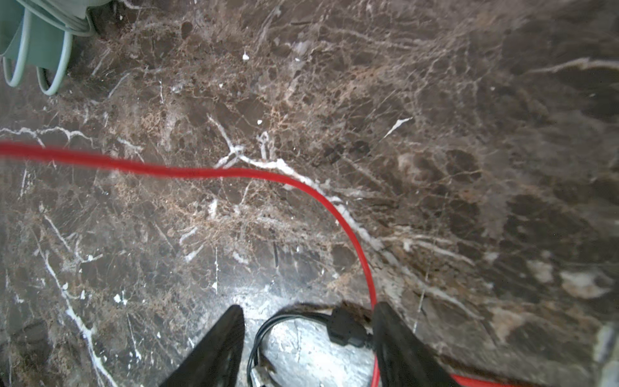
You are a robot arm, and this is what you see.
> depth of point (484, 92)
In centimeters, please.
11.8
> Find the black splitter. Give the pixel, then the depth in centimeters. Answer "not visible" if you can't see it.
(345, 330), 12.4 centimetres
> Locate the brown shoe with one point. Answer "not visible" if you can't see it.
not visible
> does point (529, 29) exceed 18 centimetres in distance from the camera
no
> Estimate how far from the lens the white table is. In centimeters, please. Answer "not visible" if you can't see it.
not visible
